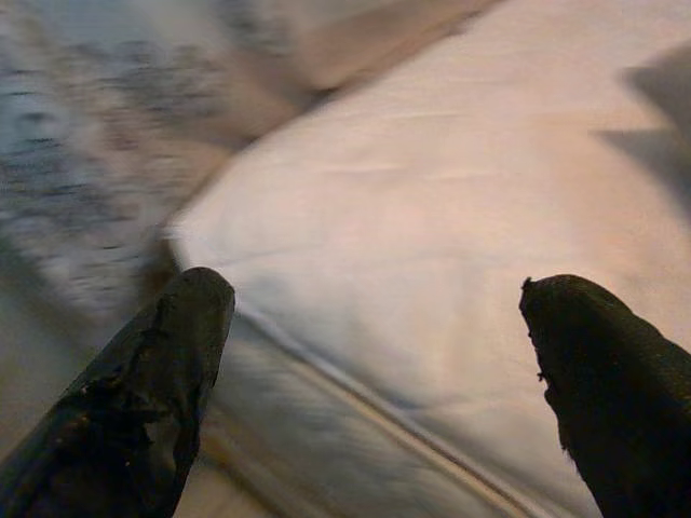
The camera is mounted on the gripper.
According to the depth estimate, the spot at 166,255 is 38.6 cm from the camera.
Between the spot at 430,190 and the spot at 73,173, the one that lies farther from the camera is the spot at 430,190.
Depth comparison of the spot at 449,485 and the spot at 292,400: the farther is the spot at 292,400.
